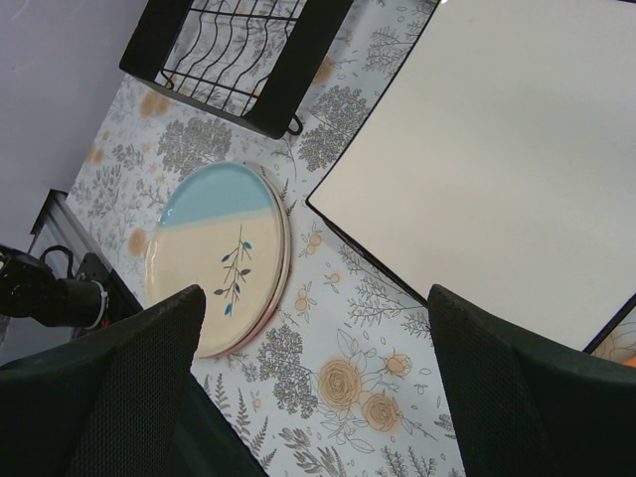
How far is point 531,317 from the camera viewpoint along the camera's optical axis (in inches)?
8.60

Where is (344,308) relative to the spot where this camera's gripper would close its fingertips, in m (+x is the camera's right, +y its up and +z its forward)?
(0.024, -0.037, 0.184)

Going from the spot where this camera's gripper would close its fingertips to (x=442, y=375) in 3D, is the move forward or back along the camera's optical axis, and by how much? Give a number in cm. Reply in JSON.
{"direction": "back", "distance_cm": 2.0}

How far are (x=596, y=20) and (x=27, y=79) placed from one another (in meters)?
0.74

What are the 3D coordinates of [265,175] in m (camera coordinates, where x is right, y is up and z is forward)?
(-0.056, 0.072, 0.419)

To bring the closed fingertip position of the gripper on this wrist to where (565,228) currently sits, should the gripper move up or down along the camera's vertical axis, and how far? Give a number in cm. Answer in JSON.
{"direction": "up", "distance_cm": 2.8}

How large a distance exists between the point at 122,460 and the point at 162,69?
0.58 m

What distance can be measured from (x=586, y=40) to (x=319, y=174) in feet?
0.73

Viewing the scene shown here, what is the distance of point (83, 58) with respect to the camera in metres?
0.64

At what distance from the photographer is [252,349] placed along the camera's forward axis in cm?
37.9

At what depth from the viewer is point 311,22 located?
0.35 metres

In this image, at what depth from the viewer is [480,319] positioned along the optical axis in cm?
10.5

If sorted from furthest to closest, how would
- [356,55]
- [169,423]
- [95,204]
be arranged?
[95,204] > [356,55] > [169,423]

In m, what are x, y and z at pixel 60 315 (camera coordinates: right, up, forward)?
(-0.317, -0.089, 0.474)

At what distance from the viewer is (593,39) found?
0.750ft

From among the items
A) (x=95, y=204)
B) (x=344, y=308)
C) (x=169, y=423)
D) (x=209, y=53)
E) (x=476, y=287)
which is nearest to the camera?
(x=169, y=423)

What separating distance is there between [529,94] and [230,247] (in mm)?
290

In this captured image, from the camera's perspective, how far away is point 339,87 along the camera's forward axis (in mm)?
387

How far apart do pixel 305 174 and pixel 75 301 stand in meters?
0.34

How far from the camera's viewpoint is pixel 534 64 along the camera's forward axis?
0.808 ft

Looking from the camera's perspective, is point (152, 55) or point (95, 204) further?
point (95, 204)

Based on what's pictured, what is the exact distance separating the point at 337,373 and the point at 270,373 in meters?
0.07

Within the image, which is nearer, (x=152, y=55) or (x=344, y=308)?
(x=344, y=308)

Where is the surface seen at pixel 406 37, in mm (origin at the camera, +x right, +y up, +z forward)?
(81, 189, 356)

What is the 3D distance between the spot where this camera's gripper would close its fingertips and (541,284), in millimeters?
146

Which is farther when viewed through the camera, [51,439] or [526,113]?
[526,113]

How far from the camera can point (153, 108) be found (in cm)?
58.2
